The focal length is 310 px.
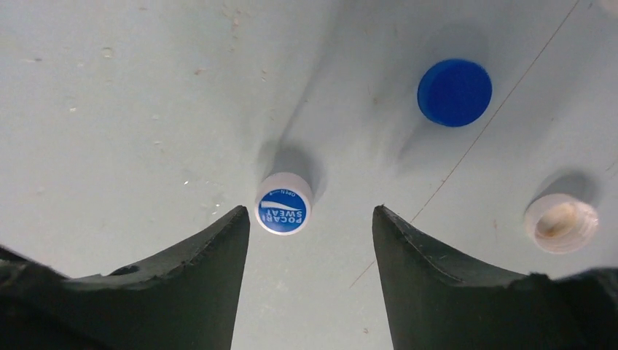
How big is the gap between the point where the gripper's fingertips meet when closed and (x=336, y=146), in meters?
0.037

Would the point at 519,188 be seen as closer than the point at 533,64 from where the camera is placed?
No

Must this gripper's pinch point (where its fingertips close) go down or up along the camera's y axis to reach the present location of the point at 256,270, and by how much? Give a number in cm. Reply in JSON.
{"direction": "down", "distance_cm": 3.9}

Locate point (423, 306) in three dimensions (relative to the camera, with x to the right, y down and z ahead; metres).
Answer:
(0.028, 0.033, 0.079)

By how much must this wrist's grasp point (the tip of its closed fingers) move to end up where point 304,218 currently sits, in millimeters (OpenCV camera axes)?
(-3, 4, 10)

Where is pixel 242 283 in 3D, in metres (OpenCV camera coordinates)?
(-0.043, 0.067, 0.193)

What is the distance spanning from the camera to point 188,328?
7.9cm

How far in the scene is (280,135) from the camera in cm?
16.1

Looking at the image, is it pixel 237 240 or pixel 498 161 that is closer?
pixel 237 240

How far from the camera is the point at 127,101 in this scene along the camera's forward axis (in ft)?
0.518

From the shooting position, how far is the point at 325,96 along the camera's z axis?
0.502 ft

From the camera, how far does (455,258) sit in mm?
84

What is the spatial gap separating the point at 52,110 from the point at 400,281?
0.186m

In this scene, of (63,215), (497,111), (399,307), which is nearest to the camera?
(399,307)

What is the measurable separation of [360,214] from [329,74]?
7.6cm

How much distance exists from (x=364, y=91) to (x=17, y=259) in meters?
0.232

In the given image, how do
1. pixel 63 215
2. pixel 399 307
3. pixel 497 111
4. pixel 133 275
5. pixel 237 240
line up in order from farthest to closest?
pixel 63 215 > pixel 497 111 > pixel 237 240 > pixel 399 307 > pixel 133 275

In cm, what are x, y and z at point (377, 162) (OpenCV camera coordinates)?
(3.4, -0.7, 16.3)

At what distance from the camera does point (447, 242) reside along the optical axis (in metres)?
0.178

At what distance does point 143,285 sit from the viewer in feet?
0.205

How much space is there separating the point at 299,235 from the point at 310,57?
0.096 metres

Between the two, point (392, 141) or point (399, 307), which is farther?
point (392, 141)

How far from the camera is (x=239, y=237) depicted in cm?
13.0

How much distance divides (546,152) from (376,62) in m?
0.099

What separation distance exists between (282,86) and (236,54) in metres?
0.026

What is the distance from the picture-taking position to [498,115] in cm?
15.2

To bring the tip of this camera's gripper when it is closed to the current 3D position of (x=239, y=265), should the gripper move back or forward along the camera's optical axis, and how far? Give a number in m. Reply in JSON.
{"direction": "back", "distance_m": 0.020}
